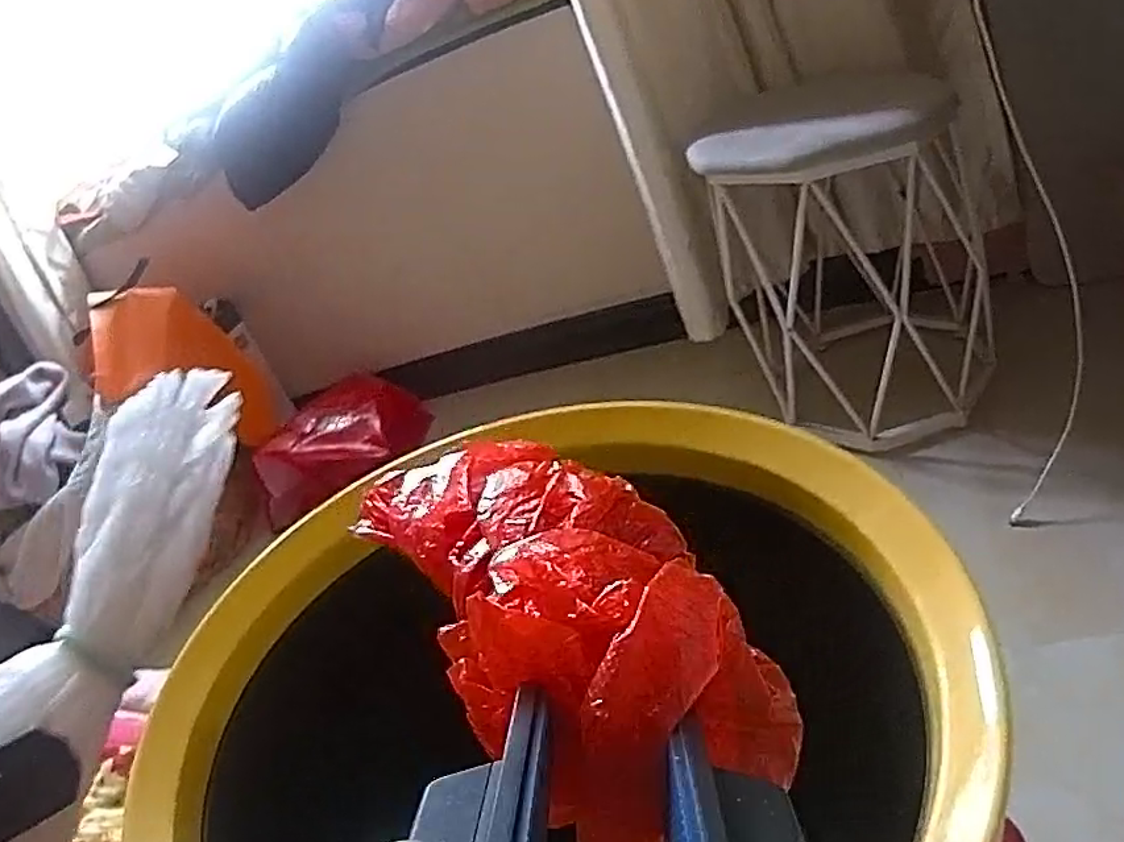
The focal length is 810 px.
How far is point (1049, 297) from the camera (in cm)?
114.4
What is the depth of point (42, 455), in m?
1.259
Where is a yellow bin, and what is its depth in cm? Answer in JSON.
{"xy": [291, 733], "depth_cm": 28.0}
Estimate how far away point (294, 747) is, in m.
0.278
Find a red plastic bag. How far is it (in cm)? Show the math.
Pixel: (577, 590)
Edges: (470, 716), (690, 558)
Span in the image = sqrt((690 - 470)^2 + (716 - 558)^2) = 271 px
Physical span ≈ 4.4 cm
Depth = focal length * physical span / span in the image = 810 * 4.4 / 271 = 13.2 cm
